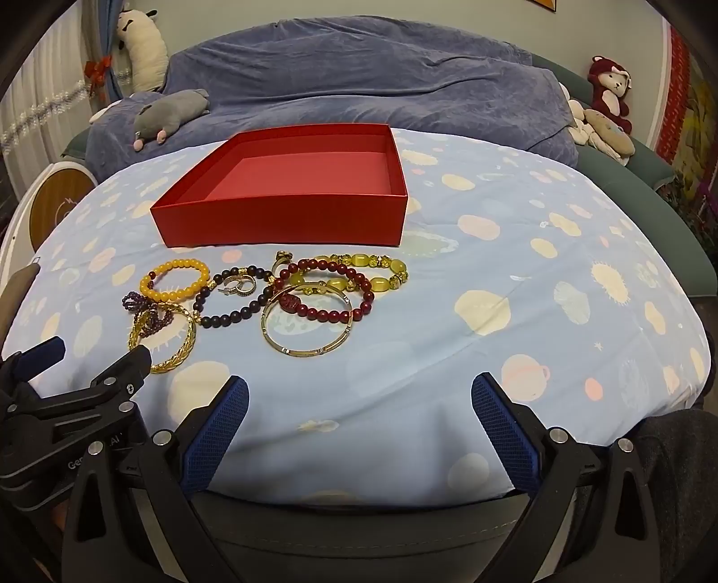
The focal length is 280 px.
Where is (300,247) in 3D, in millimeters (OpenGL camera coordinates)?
(-53, 48, -237)

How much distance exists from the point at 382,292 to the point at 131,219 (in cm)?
38.1

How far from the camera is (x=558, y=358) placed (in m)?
0.163

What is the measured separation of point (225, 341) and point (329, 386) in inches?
3.14

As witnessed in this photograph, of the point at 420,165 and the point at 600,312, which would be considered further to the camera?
the point at 420,165

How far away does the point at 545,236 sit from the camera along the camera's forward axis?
26.5 centimetres

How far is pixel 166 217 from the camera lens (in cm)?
21.1

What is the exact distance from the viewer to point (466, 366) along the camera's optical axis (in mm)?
163

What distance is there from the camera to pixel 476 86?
0.943 meters

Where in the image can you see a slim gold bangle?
(304, 328)

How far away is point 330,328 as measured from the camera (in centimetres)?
18.4

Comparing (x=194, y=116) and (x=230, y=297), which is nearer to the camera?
(x=230, y=297)

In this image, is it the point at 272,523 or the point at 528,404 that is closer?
the point at 272,523

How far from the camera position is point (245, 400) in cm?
10.9

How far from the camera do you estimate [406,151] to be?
40.2cm

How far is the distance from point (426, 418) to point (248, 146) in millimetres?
449

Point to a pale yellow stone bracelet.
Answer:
[381,284]

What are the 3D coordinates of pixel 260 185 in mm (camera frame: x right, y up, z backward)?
(-129, 149, -318)

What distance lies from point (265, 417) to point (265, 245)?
0.156 metres
